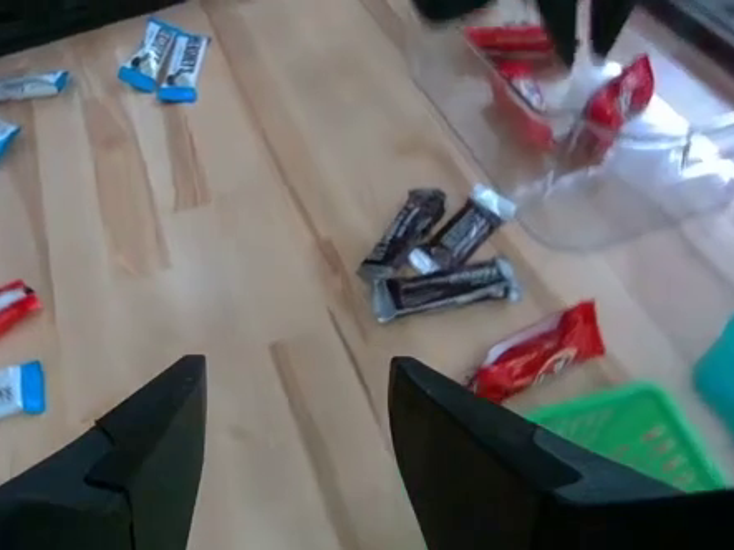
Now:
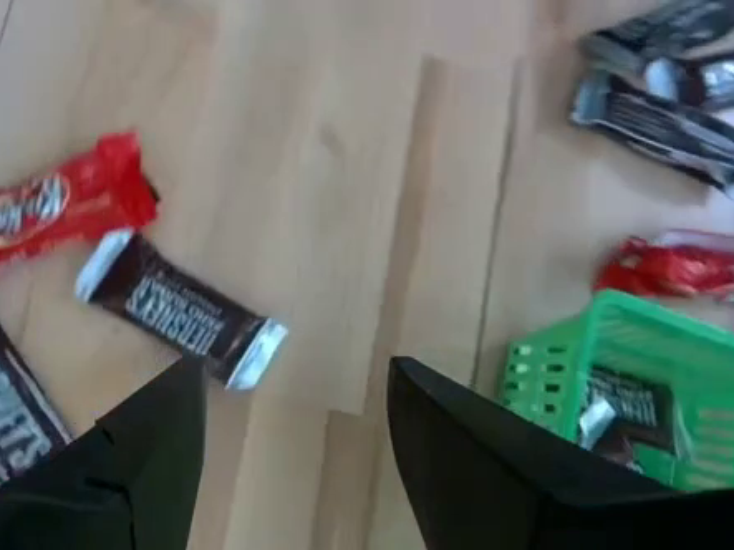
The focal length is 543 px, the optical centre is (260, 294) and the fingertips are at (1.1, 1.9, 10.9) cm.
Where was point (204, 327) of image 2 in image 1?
out of view
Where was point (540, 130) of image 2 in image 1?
[367, 339]
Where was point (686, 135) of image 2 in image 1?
[456, 284]
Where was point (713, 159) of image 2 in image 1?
[486, 286]
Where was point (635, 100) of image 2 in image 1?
[411, 285]
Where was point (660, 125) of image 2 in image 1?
[436, 289]
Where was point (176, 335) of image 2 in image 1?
out of view
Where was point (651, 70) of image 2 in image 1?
[412, 259]
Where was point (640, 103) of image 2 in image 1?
[414, 285]
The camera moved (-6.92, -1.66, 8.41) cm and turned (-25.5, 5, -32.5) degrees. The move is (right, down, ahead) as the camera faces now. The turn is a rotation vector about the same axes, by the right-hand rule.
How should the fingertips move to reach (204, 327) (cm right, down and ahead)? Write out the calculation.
In image 1: out of view, so can't triangulate
Estimated depth ≈ 19.7 cm
Right of the camera = (x - centre x) · depth / focal length = (204 - 260) · 19.7 / 543 = -2.0 cm
Down from the camera = (y - centre y) · depth / focal length = (327 - 294) · 19.7 / 543 = 1.2 cm
Offset = (right, down, depth) - fingertips = (-2.0, 1.2, 19.7) - (1.1, 1.9, 10.9) = (-3.1, -0.7, 8.8) cm
Is that point where the fingertips would close? no
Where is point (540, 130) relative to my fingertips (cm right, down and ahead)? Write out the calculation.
In image 1: (367, 339)
Lens distortion: small
Without the rotation = (367, 339) rotated by (25.5, -5, 32.5) degrees = (351, 143)
Shift in x = 351 - 540 = -189 px
Pixels from centre = 351 - 260 = 91 px
Depth = (focal length · move right - pixels from centre · move ahead) / shift = (543 · (-6.92) - 91 · 8.41) / (-189) = (-3757.56 - 765.31) / (-189) = -4522.87 / (-189) = 23.9 cm
Right of the camera ≈ 12.5 cm
Down from the camera ≈ -7.3 cm
Offset = (right, down, depth) - fingertips = (12.5, -7.3, 23.9) - (1.1, 1.9, 10.9) = (11.4, -9.2, 13.0) cm
Is that point where the fingertips would close? no
